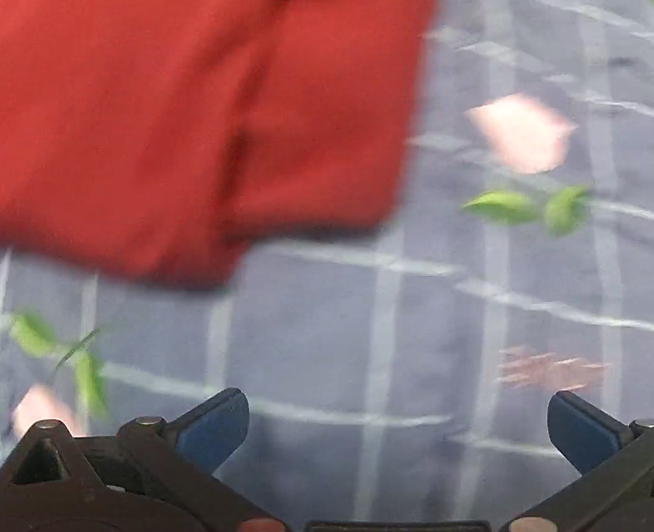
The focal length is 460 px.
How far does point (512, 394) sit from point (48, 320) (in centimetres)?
22.5

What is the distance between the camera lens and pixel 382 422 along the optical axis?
19.3 centimetres

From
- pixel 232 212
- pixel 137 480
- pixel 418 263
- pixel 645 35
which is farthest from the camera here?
pixel 645 35

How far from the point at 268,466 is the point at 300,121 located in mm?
149

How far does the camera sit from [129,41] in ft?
0.669

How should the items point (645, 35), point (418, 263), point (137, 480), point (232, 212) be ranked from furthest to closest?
1. point (645, 35)
2. point (418, 263)
3. point (232, 212)
4. point (137, 480)

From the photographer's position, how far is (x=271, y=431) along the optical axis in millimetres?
190

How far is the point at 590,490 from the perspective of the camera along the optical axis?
2.27 inches

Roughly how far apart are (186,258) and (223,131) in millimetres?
52

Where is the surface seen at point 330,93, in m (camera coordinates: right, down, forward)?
(0.000, -0.075, 0.192)

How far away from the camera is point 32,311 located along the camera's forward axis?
19.7cm

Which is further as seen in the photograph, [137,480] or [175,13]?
[175,13]

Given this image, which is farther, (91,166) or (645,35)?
(645,35)

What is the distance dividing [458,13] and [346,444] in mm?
234

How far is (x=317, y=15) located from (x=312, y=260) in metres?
0.116

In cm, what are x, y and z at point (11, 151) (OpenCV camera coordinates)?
(-16.8, -6.0, 19.7)

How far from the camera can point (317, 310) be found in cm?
19.9

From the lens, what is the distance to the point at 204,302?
196 millimetres

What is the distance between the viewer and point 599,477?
0.199 ft

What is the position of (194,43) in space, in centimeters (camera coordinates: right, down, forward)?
(-6.6, -10.5, 19.8)

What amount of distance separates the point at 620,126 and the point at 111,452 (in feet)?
0.929

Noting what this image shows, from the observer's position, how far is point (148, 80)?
199 millimetres

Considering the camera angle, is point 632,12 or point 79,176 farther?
point 632,12
